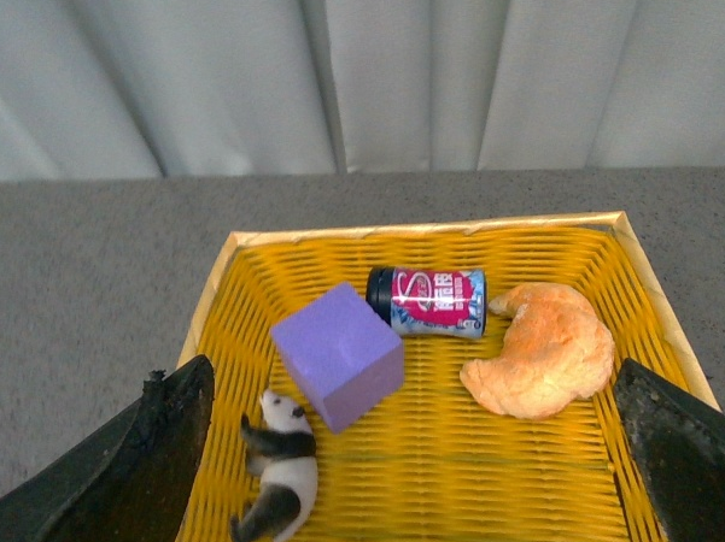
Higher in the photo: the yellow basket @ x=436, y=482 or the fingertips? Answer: the fingertips
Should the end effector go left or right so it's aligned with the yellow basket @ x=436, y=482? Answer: right
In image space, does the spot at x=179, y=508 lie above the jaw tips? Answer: no
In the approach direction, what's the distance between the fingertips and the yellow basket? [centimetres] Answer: 11.0
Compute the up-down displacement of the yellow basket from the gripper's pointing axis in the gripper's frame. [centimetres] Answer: down 17.6
